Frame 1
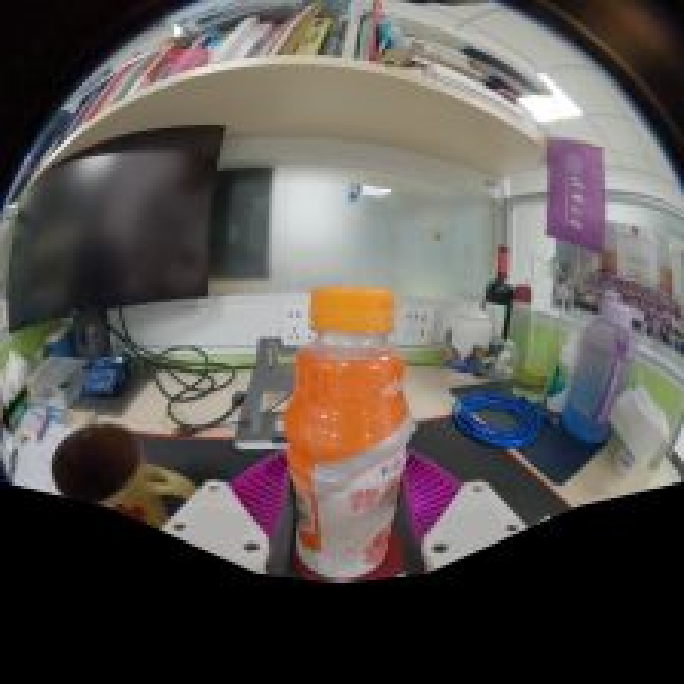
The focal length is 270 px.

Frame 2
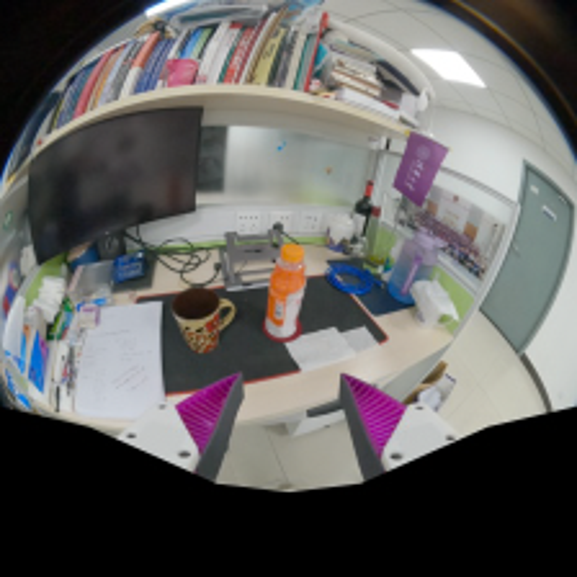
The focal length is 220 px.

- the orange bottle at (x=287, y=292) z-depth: 38.8 cm
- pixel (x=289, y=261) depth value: 37.0 cm
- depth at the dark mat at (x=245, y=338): 45.0 cm
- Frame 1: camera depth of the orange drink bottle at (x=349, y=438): 8.9 cm
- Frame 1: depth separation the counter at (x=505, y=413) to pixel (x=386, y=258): 15.9 cm
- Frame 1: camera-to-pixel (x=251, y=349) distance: 49.9 cm
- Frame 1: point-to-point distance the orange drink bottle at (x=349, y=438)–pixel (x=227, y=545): 5.7 cm
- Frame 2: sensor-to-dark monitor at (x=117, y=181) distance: 38.8 cm
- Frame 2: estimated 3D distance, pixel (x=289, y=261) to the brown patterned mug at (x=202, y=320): 17.3 cm
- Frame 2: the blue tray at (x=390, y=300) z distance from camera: 63.2 cm
